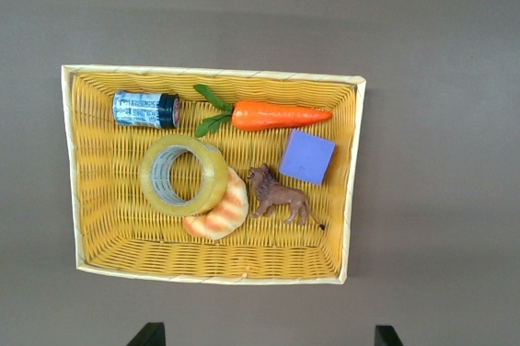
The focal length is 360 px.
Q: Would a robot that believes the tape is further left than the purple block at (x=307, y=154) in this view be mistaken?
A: no
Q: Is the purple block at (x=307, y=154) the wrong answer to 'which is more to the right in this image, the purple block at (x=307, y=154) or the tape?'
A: no
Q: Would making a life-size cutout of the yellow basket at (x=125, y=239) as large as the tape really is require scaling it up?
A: no
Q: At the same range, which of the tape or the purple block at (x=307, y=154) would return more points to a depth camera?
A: the tape
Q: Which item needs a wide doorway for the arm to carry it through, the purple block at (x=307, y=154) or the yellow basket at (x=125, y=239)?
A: the yellow basket
